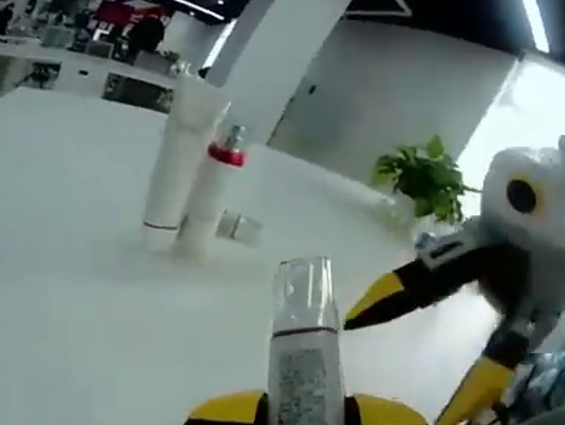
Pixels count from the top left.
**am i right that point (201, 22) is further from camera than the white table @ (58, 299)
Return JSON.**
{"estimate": true}

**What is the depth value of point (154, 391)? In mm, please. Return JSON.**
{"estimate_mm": 176}

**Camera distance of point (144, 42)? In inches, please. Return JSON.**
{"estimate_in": 129.0}

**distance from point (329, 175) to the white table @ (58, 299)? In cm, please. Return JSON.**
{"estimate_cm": 121.4}

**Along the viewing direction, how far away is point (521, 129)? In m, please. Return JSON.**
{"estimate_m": 1.798}

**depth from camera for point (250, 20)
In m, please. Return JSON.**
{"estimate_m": 2.437}

